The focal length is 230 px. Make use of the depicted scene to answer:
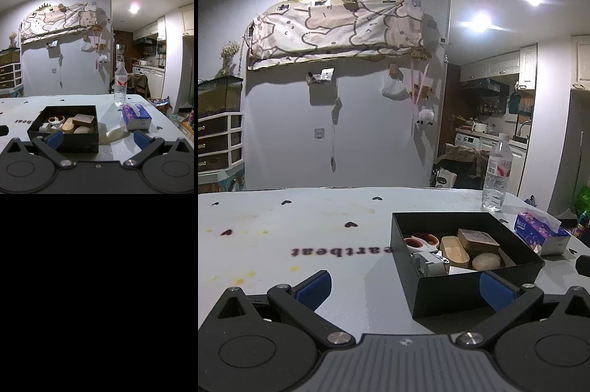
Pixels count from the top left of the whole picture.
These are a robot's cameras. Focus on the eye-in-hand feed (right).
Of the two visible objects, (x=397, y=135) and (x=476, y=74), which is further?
(x=476, y=74)

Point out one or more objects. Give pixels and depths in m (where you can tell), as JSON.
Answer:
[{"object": "brown flat block", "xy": [478, 239], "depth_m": 0.359}, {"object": "purple tissue pack", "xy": [542, 234], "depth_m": 0.387}, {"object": "water bottle", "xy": [496, 175]}, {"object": "black open box", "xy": [466, 289], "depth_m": 0.247}, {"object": "oval wooden case", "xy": [454, 252], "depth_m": 0.356}, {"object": "pale round stone", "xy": [486, 261], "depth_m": 0.327}]

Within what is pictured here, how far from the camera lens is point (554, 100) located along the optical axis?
140.1 cm

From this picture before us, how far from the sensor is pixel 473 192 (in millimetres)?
767

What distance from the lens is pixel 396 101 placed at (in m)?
1.165

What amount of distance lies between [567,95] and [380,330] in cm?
195.9

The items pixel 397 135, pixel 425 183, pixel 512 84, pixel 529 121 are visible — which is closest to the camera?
pixel 397 135

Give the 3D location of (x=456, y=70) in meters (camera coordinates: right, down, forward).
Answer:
(0.937, -1.994, 3.055)

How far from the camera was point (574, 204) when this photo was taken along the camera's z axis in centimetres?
150.5

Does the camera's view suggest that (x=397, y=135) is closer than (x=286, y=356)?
No

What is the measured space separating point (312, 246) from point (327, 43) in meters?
1.074

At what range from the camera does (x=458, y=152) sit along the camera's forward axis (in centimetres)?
124.4

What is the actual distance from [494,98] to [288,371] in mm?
3560

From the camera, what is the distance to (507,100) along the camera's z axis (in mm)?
2644

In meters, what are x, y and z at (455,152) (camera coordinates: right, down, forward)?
(0.351, -0.251, 1.244)

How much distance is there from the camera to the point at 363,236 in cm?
43.7

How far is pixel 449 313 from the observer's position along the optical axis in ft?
0.853

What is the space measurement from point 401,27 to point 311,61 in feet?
1.670
